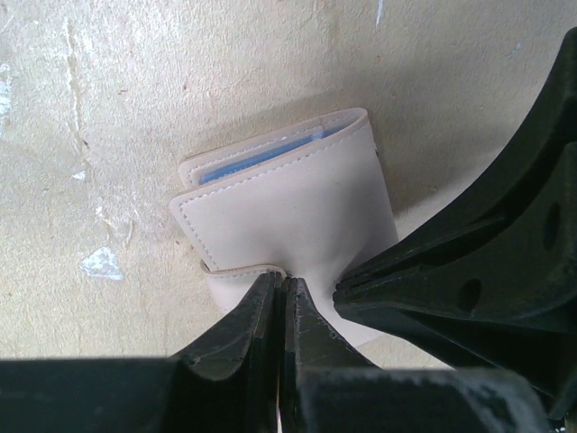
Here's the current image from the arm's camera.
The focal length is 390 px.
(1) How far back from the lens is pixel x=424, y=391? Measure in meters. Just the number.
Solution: 0.031
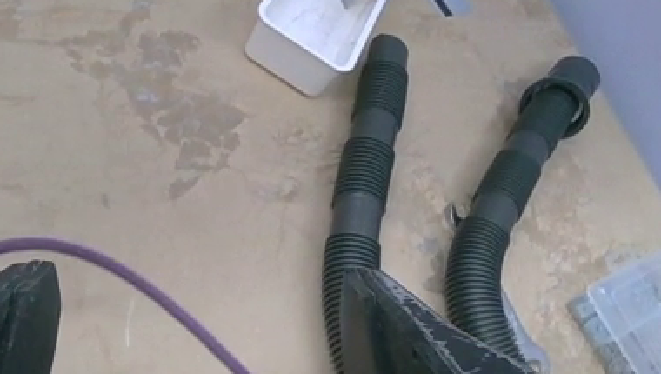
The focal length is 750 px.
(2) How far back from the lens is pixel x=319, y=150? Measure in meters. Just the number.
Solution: 0.692
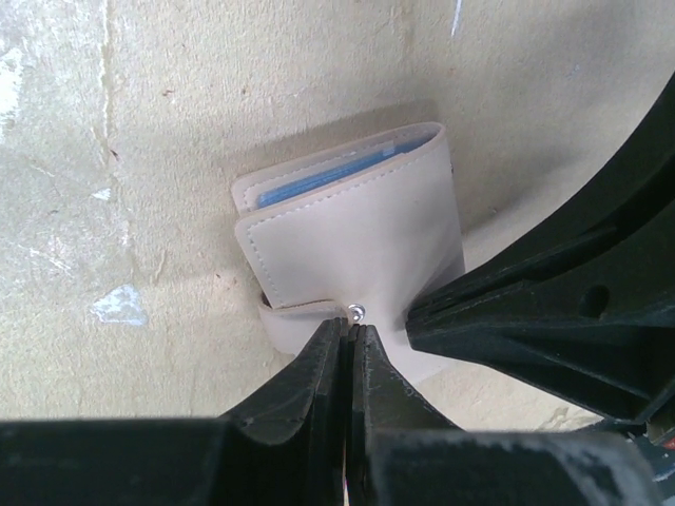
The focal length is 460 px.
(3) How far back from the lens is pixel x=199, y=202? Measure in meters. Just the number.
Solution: 0.156
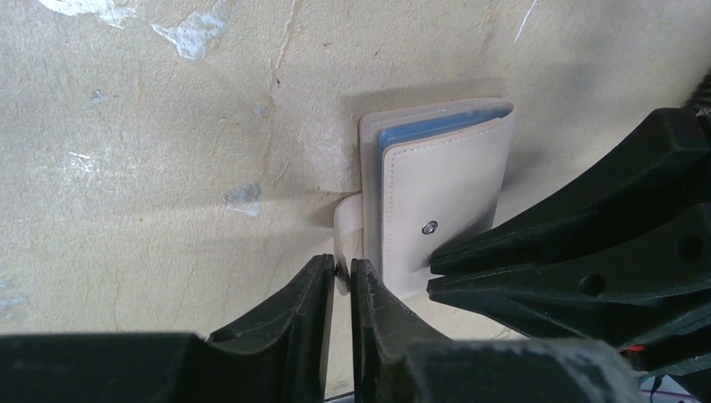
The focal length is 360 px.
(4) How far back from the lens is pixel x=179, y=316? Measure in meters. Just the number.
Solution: 0.188
